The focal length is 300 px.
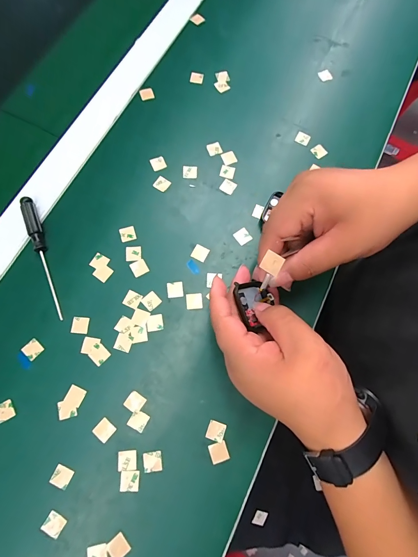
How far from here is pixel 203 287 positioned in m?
0.302

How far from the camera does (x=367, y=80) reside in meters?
0.385

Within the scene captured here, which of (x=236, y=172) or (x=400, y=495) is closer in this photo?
(x=400, y=495)

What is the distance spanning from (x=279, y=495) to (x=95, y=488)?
0.218m

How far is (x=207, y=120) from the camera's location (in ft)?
1.177

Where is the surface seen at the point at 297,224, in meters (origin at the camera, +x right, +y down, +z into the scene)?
(0.066, -0.040, 0.224)

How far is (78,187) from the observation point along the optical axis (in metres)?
0.322

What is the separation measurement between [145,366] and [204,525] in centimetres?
13.9

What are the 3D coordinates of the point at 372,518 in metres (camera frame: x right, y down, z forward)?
(0.121, 0.178, 0.221)

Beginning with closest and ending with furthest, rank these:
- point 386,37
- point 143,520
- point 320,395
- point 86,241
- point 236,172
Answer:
point 320,395
point 143,520
point 86,241
point 236,172
point 386,37

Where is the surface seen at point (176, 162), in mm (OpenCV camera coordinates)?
(-37, -132, 341)

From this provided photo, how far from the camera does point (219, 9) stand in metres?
0.410

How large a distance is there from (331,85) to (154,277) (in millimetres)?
333

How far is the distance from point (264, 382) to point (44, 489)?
20.8 cm

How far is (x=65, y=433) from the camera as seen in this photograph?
0.857ft

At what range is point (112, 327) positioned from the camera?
28.8 centimetres

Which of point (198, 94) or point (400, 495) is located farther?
point (198, 94)

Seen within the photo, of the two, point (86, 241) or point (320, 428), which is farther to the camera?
point (86, 241)

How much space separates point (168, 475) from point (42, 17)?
2.537 m

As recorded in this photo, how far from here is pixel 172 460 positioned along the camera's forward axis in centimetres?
26.1

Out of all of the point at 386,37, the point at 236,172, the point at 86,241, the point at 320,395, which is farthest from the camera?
the point at 386,37

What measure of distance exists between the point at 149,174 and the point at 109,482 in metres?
0.301

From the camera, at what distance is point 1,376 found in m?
0.272
